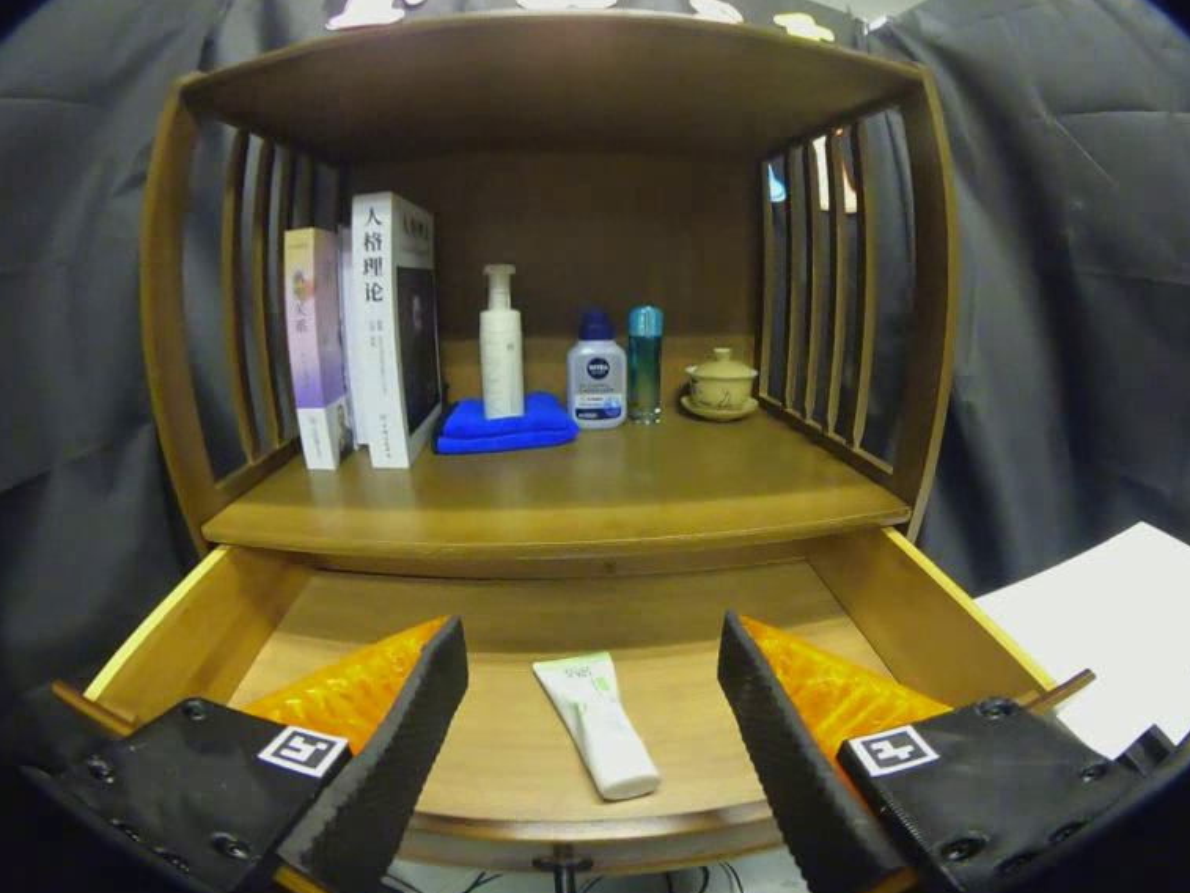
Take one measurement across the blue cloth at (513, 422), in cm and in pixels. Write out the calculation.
True size ≈ 12.4 cm
Edges: (440, 430), (570, 416)
Size in the image = √((570 - 440)² + (430 - 416)²) = 131 px
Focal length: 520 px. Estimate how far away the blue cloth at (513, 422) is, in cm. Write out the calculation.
Depth = focal length · true size / size in the image = 520 · 12.4 / 131 = 49.2 cm
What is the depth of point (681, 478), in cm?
40.7
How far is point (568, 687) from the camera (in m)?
0.297
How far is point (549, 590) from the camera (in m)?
0.428
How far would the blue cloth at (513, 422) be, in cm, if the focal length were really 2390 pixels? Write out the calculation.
Depth = focal length · true size / size in the image = 2390 · 12.4 / 131 = 226.2 cm
